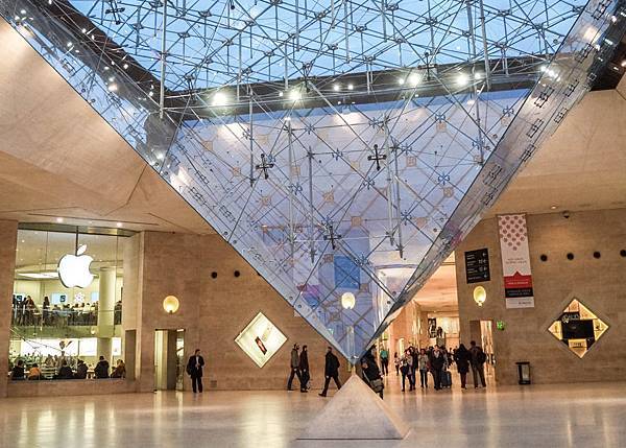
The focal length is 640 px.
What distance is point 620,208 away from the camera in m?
16.0

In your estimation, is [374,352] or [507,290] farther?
[507,290]

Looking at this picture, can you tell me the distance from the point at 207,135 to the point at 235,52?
7.35ft

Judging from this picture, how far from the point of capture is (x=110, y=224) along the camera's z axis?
1630 centimetres

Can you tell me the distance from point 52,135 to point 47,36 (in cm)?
172

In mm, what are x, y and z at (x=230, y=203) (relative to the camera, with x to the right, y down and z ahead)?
(-1276, -321, 9883)

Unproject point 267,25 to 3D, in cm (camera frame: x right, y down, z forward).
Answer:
(-87, -378, 1227)

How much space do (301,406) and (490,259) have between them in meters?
7.74

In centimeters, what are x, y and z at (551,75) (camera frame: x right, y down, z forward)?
(294, -182, 791)

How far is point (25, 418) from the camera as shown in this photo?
9.20m

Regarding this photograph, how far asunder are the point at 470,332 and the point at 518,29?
843cm

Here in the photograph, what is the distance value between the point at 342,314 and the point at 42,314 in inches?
475

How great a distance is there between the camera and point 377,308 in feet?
23.6

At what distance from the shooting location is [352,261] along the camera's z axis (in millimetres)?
7836

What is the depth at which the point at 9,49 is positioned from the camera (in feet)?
28.0

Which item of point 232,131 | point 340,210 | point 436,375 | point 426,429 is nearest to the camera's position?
point 426,429

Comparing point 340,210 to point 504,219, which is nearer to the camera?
point 340,210

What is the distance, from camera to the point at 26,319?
1634cm

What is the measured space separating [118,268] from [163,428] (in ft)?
36.6

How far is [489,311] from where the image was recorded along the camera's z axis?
1619 cm

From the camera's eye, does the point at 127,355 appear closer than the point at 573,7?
No

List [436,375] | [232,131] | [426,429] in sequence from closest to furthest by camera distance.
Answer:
[426,429], [232,131], [436,375]

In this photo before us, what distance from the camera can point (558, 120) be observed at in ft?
29.5
